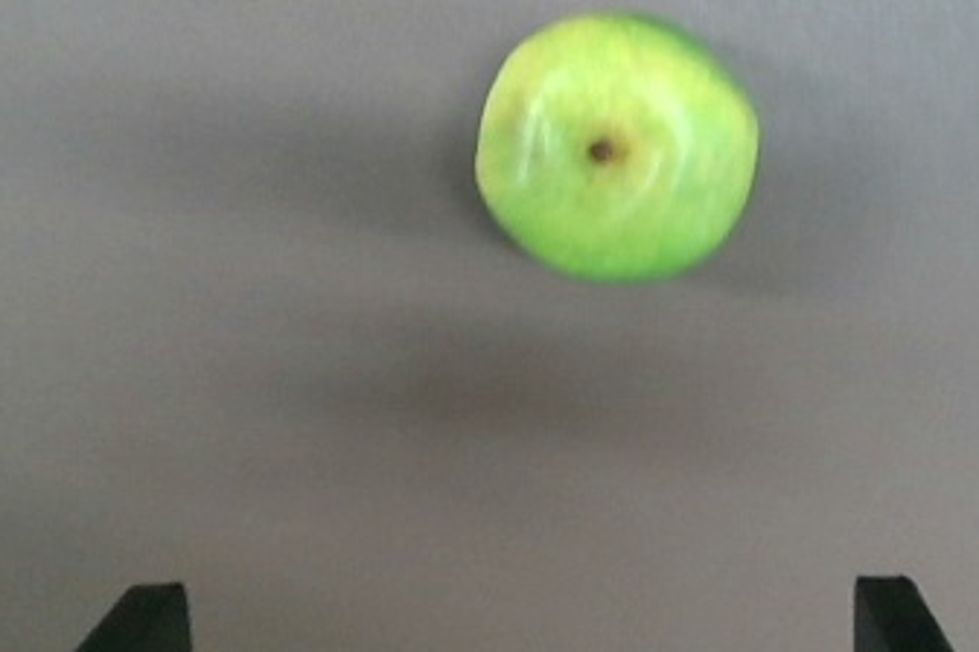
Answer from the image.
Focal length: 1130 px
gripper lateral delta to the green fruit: right 2 centimetres
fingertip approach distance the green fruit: 13 centimetres
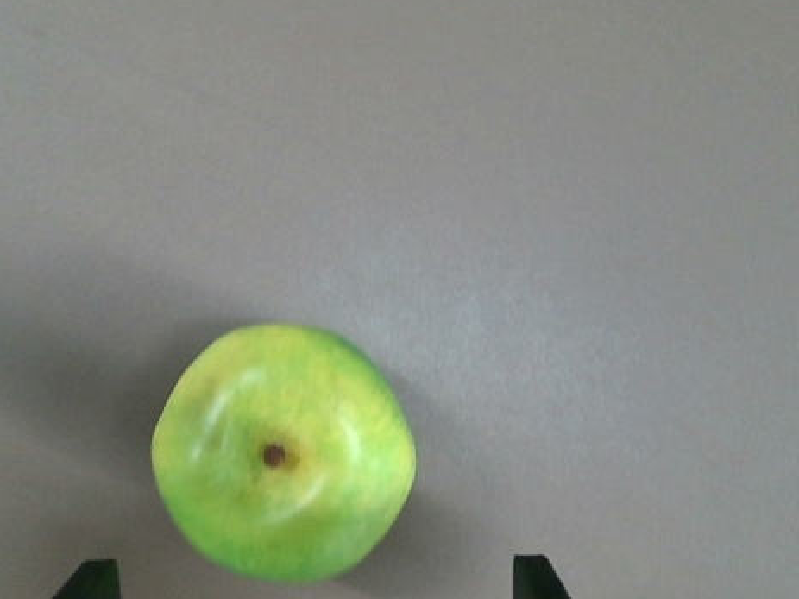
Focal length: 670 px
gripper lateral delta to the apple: left 1 centimetre
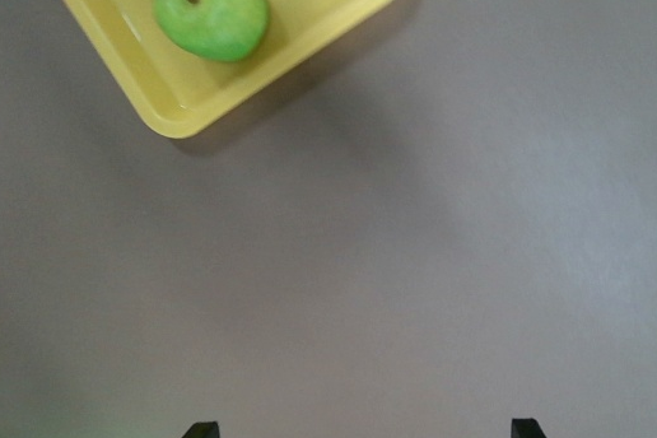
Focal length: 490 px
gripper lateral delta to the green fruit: left 12 centimetres
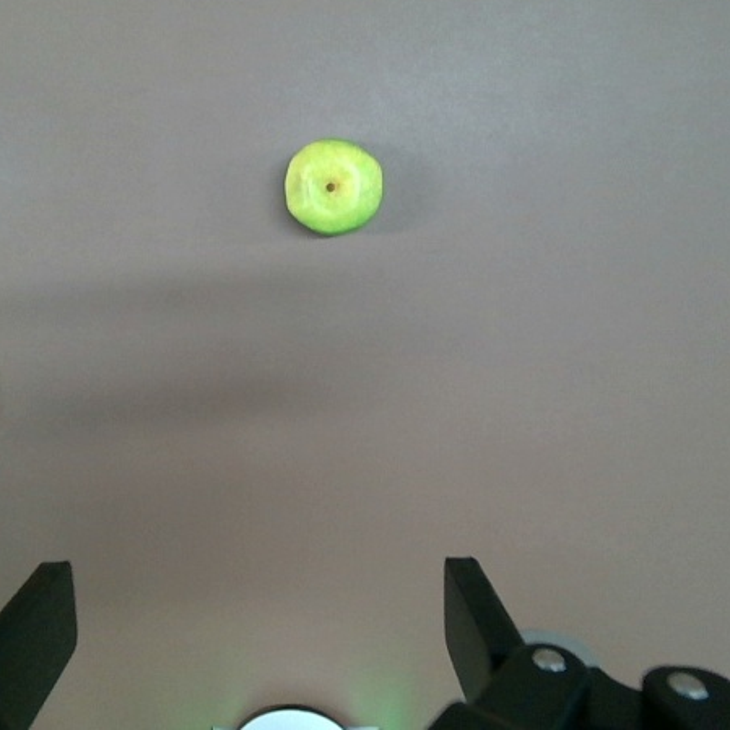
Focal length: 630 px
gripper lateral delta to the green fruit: right 4 centimetres
